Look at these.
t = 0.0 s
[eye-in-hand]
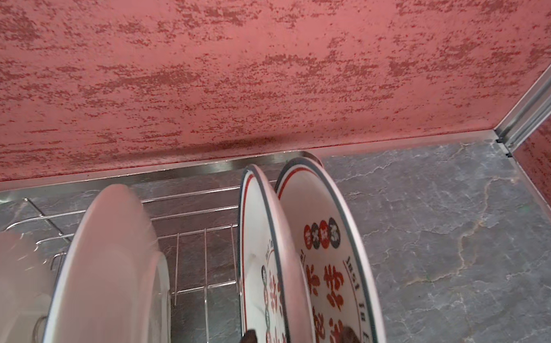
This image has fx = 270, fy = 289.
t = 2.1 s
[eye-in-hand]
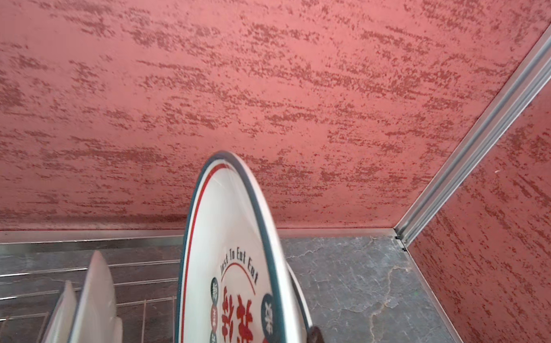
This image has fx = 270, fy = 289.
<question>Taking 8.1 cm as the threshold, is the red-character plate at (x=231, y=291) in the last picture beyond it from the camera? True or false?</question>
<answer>True</answer>
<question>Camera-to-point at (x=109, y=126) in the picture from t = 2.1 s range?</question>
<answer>Depth: 32.0 cm.</answer>
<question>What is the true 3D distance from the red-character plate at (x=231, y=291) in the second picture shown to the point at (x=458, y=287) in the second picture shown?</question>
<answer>50.5 cm</answer>
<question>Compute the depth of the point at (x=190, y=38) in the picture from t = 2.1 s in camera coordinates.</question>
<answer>Estimated at 28.0 cm.</answer>
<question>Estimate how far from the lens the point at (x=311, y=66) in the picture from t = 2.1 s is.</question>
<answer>That's 32.1 cm.</answer>
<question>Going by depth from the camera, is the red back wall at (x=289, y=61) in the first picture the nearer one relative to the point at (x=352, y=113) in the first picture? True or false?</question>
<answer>True</answer>
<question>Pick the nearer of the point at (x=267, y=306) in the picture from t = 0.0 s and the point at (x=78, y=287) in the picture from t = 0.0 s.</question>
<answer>the point at (x=78, y=287) in the picture from t = 0.0 s</answer>
